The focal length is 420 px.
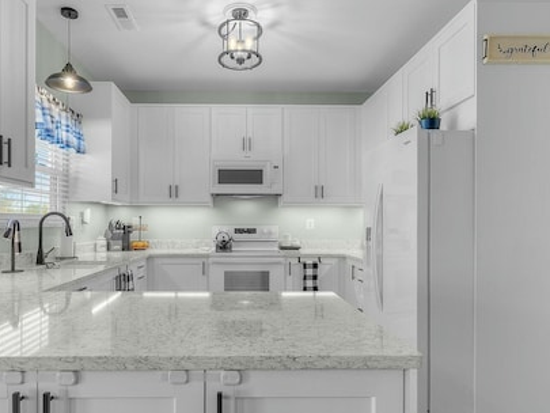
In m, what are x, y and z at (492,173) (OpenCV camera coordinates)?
(1.21, -0.18, 2.45)

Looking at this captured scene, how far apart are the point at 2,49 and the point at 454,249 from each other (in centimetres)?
252

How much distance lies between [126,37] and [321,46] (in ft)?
5.18

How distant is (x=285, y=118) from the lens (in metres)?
4.46

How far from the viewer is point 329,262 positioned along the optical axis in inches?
162

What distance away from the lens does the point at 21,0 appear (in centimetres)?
205

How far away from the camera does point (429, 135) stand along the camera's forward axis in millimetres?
2452

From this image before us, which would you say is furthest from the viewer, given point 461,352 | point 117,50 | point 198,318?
point 117,50

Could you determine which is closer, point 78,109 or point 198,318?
point 198,318

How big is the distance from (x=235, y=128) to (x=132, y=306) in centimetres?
324

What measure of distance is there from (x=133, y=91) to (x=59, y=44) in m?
1.28

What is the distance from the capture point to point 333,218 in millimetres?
4788

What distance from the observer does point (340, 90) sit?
4753mm

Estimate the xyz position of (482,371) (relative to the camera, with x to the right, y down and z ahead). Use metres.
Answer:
(1.16, 0.93, 2.39)

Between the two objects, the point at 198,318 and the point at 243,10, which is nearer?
the point at 198,318

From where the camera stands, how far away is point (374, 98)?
4.17 m

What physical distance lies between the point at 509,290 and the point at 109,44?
338cm

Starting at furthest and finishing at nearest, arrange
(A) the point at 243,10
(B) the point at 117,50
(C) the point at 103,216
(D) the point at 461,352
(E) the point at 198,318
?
(C) the point at 103,216
(B) the point at 117,50
(A) the point at 243,10
(D) the point at 461,352
(E) the point at 198,318

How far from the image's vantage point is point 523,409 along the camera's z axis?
238cm

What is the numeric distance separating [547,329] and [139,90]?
13.8 ft

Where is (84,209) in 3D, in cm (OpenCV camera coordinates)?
(-178, 3, 379)

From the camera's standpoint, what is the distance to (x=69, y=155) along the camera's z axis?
3576mm
